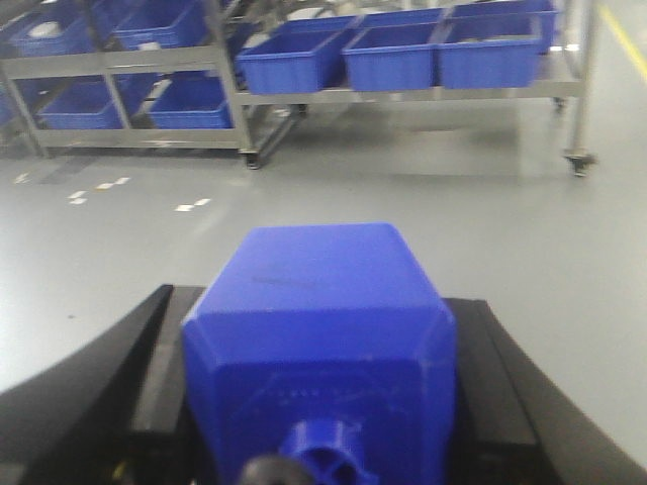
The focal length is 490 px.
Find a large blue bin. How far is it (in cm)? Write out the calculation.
Pixel: (319, 337)
Edge pixels: (184, 354), (454, 354)
Size in the image = 454 - 184 = 270 px
Actual size: about 4.7 cm
Depth = focal length * actual size / size in the image = 490 * 4.7 / 270 = 8.5 cm
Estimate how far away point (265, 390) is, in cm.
8.2
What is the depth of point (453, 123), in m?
2.48
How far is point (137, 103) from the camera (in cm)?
269.5
